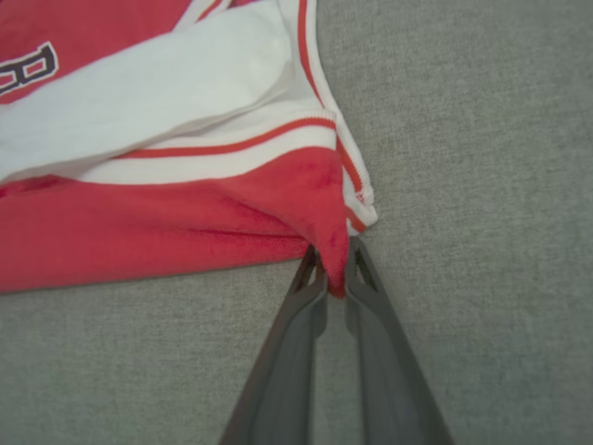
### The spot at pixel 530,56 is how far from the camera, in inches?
3.8

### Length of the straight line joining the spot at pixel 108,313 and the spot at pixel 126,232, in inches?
1.3

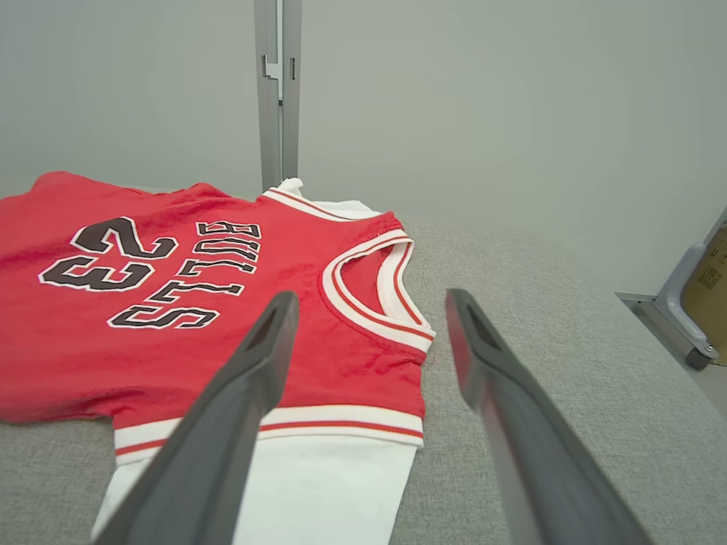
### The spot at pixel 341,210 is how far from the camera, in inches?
16.5

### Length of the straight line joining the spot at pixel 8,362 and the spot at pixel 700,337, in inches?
49.1

